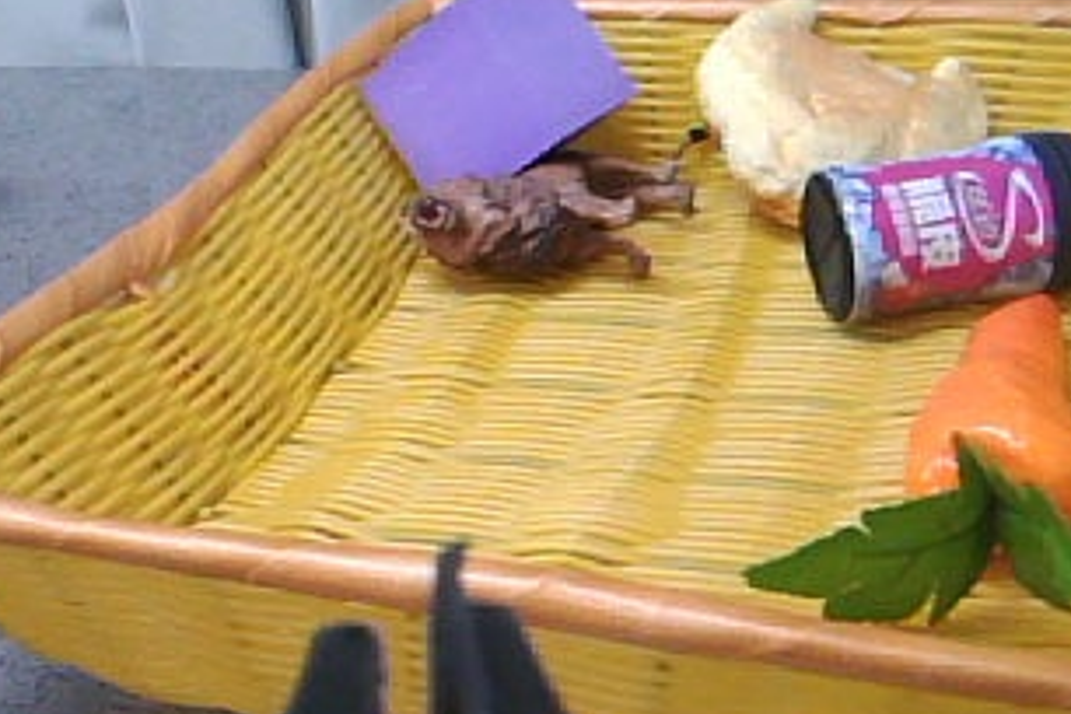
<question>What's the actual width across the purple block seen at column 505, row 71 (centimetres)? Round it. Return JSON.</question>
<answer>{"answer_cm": 8}</answer>
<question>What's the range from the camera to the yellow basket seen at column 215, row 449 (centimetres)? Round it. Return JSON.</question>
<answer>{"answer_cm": 47}</answer>
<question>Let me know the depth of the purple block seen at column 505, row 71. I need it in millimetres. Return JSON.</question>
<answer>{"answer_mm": 578}</answer>
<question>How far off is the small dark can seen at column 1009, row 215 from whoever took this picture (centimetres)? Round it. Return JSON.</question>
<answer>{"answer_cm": 50}</answer>
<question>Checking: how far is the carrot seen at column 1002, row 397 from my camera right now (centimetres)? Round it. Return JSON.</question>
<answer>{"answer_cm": 40}</answer>
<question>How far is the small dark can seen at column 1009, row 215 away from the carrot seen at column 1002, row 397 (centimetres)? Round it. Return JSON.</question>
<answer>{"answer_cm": 12}</answer>
